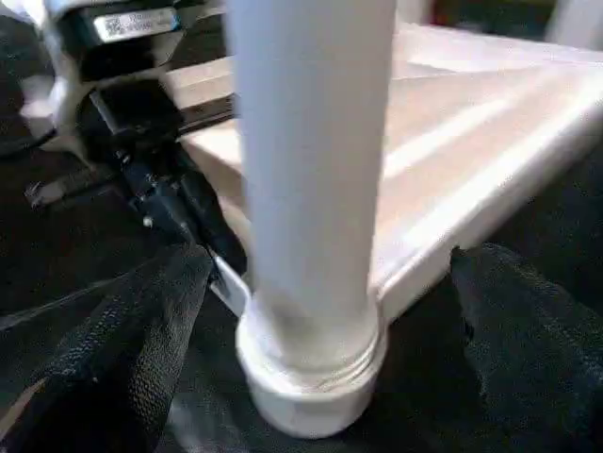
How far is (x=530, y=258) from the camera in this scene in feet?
0.75

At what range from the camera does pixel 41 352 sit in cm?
18.7

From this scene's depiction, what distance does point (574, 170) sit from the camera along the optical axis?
307 millimetres

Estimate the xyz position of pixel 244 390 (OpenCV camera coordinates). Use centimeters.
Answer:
(-2.6, 7.3, 16.8)

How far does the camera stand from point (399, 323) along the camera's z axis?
195 mm

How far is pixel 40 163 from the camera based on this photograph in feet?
1.13

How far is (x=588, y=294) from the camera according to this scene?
0.671 feet

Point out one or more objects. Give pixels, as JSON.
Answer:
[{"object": "leg", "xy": [310, 188]}]

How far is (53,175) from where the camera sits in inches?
12.90

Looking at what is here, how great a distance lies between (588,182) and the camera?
0.29 metres

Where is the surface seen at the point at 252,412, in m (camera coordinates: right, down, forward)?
(-0.021, 0.079, 0.159)

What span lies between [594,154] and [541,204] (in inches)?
4.34
